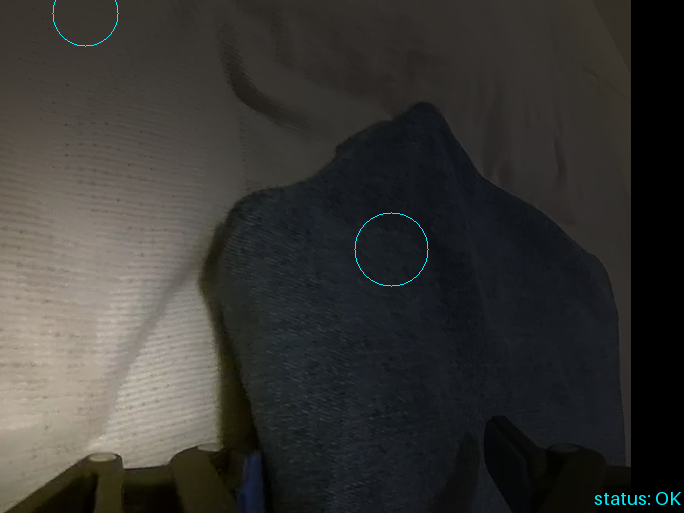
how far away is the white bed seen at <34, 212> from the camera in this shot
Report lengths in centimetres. Approx. 10.2 centimetres.
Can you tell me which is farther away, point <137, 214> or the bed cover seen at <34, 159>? Point <137, 214>.
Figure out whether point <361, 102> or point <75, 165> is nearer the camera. Point <75, 165>.
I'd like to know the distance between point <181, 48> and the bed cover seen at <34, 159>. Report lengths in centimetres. Approx. 8.1 centimetres.
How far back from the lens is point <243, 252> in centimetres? Approx. 13.2 centimetres.
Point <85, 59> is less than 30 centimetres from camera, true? Yes.
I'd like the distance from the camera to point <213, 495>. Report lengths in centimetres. Approx. 7.9 centimetres.
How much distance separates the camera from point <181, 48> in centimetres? Approx. 16.6 centimetres.
